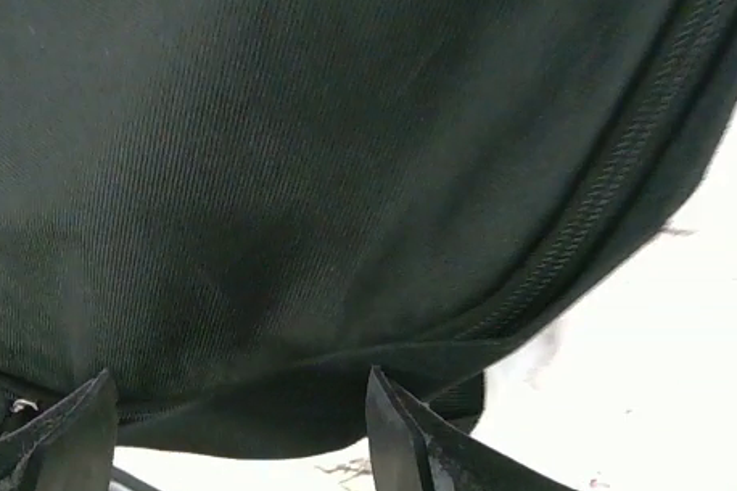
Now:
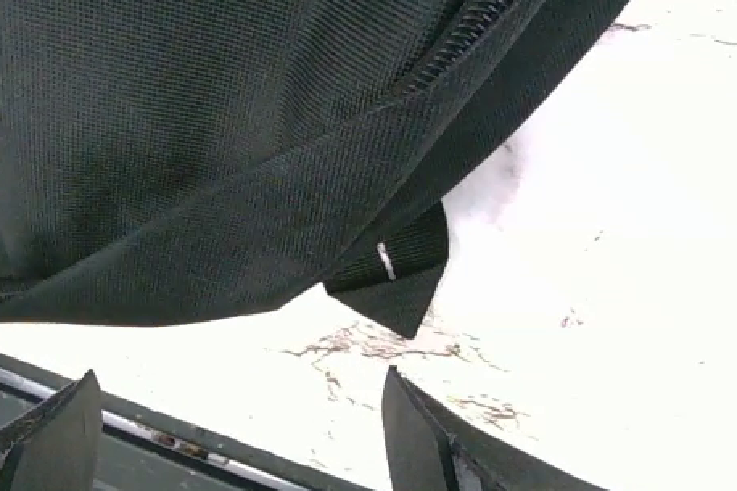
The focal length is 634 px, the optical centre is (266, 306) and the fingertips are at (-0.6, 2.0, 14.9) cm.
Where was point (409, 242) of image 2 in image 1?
[450, 399]
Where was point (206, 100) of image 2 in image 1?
[276, 287]
